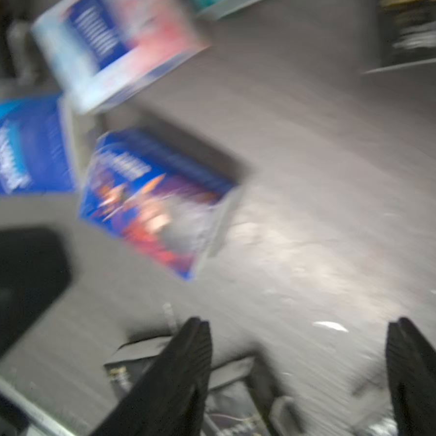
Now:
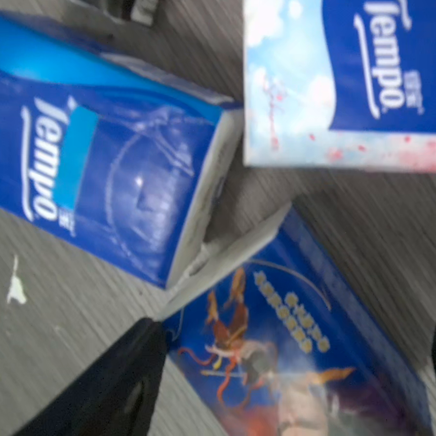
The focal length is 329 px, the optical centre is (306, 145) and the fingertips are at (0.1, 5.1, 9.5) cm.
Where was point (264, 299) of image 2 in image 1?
[113, 162]
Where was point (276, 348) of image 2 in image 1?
[128, 183]
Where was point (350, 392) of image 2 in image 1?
[167, 185]
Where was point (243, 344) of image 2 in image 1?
[115, 190]
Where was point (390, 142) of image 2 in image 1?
[117, 66]
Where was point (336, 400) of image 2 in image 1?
[163, 192]
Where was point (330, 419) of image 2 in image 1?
[166, 204]
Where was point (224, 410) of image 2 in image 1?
[123, 231]
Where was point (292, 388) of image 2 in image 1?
[143, 198]
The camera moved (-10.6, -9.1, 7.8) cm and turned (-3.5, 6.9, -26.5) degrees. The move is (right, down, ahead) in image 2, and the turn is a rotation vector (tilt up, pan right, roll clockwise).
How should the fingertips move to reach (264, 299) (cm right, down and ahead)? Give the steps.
In image 1: (113, 162)
Lens distortion: small
Without the rotation = (113, 162) rotated by (3.5, -6.9, 26.5) degrees = (74, 38)
Shift in y = 38 − 299 = -261 px
Pixels from centre = 38 − 145 = -107 px
Depth = (focal length × move down − pixels from centre × move ahead) / shift = (329 × (-9.1) − (-107) × 7.8) / (-261) = (-2993.9 − (-834.6)) / (-261) = -2159.3 / (-261) = 8.3 cm
Right of the camera ≈ -1.1 cm
Down from the camera ≈ 3.6 cm
Offset = (right, down, depth) − fingertips = (-1.1, 3.6, 8.3) − (0.1, 5.1, 9.5) = (-1.2, -1.5, -1.2) cm
Is that point where the fingertips would close? no
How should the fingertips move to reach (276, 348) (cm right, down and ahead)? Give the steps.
In image 1: (128, 183)
Lens distortion: small
Without the rotation = (128, 183) rotated by (3.5, -6.9, 26.5) degrees = (80, 66)
Shift in y = 66 − 348 = -282 px
Pixels from centre = 66 − 145 = -79 px
Depth = (focal length × move down − pixels from centre × move ahead) / shift = (329 × (-9.1) − (-79) × 7.8) / (-282) = (-2993.9 − (-616.2)) / (-282) = -2377.7 / (-282) = 8.4 cm
Right of the camera ≈ -0.8 cm
Down from the camera ≈ 4.9 cm
Offset = (right, down, depth) − fingertips = (-0.8, 4.9, 8.4) − (0.1, 5.1, 9.5) = (-0.9, -0.2, -1.1) cm
Is that point where the fingertips would close? yes
